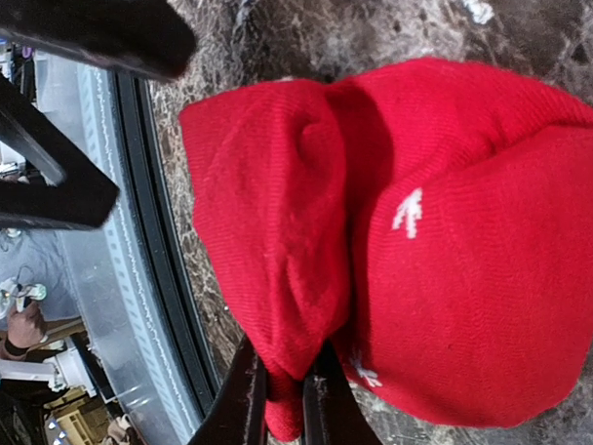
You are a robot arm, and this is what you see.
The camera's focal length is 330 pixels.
Question: Compute the depth of the surface at (230, 53) in camera coordinates. Measure in centimetres.
Answer: 9.7 centimetres

Question: Check whether the surface at (361, 368) lies at a greater depth than the surface at (487, 134). Return a boolean.
Answer: true

Question: I need to know if the surface at (263, 368) is closer than 3 centimetres to the camera. Return a boolean.
Answer: false

